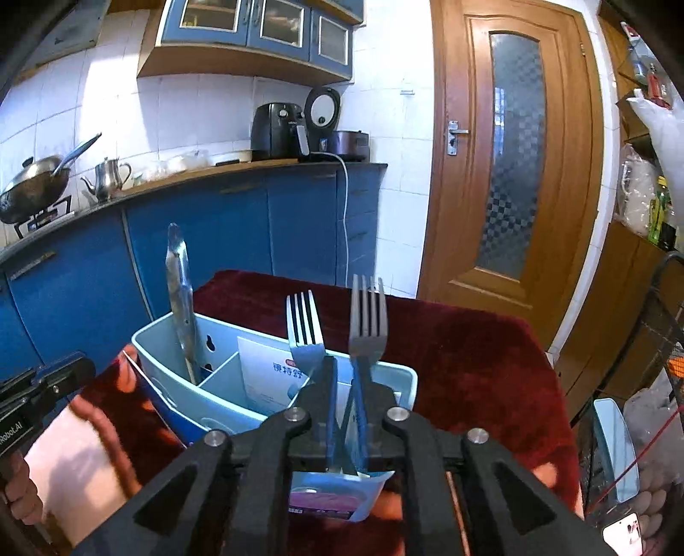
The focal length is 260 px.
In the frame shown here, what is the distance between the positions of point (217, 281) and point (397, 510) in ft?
1.490

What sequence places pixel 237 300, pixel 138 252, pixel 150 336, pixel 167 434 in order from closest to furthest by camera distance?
pixel 150 336 → pixel 167 434 → pixel 237 300 → pixel 138 252

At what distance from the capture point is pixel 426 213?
1.283 m

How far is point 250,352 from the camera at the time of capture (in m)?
0.178

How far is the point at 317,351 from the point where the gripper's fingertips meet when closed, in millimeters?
33

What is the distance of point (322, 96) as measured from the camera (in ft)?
3.613

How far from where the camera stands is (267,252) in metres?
0.883

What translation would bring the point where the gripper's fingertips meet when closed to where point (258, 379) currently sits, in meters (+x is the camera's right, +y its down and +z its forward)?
(-0.064, 0.025, 0.054)

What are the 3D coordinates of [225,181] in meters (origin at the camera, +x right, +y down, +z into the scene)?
(-0.335, -0.332, 0.645)

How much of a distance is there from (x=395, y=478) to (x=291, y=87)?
171.3cm

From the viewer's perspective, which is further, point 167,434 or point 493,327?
point 493,327

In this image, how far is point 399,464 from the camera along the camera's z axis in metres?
0.062

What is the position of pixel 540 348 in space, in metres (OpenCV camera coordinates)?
(0.280, 0.073, 0.290)

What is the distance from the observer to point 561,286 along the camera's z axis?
3.114ft

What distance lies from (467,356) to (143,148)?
126.1cm

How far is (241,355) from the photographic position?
182mm

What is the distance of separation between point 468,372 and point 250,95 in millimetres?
1472

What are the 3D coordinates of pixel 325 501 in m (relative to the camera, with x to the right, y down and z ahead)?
(-0.010, 0.120, 0.120)

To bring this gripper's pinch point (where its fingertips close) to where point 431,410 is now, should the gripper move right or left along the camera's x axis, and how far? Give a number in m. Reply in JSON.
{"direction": "right", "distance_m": 0.085}

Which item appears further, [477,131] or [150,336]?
[477,131]

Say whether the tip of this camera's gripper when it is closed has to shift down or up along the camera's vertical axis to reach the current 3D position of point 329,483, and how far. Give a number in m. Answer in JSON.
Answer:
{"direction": "down", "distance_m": 0.062}

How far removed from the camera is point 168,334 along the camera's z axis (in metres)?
0.181

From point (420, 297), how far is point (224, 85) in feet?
5.131

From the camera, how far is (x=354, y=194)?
1.179 m

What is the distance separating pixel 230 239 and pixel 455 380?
71.9 centimetres

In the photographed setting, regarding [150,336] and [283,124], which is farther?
[283,124]

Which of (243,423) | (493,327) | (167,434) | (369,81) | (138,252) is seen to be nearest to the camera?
(243,423)
